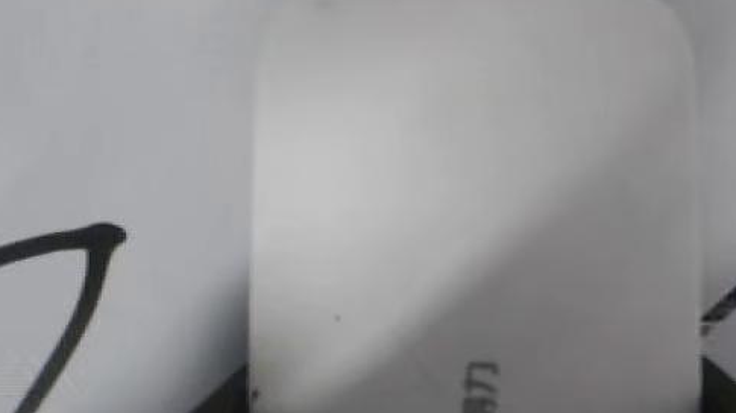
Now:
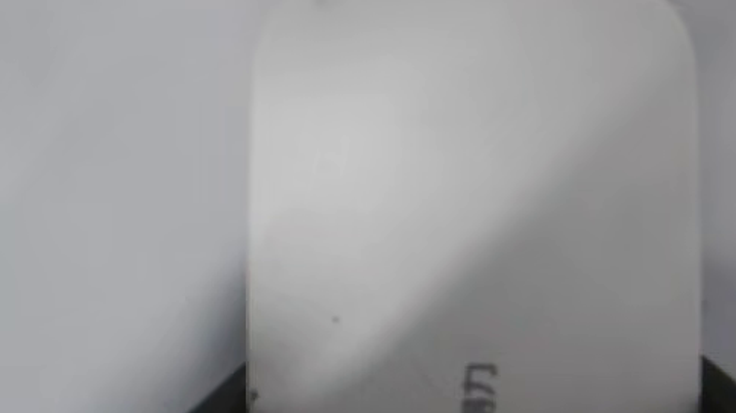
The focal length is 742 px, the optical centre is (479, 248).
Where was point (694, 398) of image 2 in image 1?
on the gripper
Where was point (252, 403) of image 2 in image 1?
on the gripper
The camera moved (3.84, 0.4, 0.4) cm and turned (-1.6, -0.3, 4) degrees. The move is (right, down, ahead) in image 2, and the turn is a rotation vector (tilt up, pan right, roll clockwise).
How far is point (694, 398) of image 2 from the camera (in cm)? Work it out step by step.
Same point in image 1: it moves with the camera, so can't triangulate
Depth by eye ≈ 10.1 cm
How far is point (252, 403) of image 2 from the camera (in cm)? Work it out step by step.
Same point in image 1: it moves with the camera, so can't triangulate
Depth by eye ≈ 9.9 cm
